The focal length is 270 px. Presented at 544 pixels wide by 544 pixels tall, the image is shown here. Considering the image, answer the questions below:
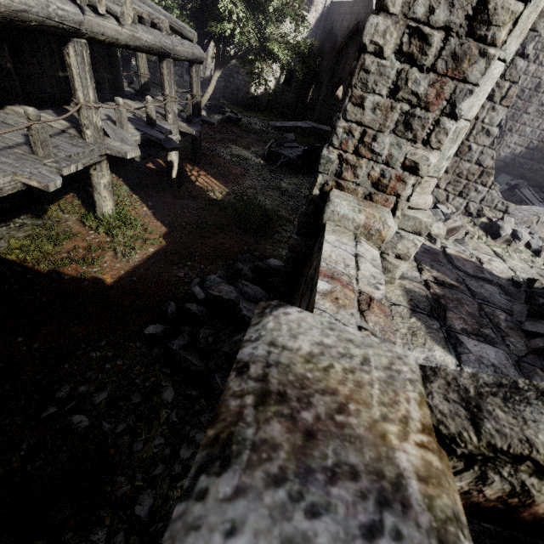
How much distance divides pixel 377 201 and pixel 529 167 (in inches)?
741

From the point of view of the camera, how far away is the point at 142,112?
371 inches

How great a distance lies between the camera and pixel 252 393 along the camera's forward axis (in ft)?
1.54

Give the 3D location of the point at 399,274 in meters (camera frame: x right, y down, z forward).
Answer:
(2.07, 0.05, 4.41)

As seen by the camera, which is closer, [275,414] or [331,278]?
[275,414]

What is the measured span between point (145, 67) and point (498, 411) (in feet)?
47.4

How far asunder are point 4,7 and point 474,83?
20.1 feet

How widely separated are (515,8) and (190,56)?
32.7 ft

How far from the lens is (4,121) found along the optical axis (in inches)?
215

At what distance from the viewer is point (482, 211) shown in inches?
334

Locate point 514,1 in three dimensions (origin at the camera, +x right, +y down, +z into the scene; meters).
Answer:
(2.25, -2.51, 2.53)

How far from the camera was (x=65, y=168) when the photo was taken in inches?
188

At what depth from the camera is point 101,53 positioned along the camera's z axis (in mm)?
8414

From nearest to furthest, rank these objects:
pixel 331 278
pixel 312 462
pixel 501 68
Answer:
pixel 312 462, pixel 331 278, pixel 501 68

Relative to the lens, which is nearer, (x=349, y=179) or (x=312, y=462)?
(x=312, y=462)

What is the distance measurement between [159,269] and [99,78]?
279 inches

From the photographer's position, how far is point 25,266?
555 centimetres

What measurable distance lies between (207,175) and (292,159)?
4.89 meters

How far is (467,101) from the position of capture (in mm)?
2975

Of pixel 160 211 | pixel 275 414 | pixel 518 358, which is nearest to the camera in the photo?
pixel 275 414

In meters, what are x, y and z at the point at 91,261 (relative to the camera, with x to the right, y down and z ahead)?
(-4.04, -0.24, 6.09)

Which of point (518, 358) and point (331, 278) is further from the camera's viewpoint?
point (518, 358)

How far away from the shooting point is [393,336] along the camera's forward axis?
87.9 inches
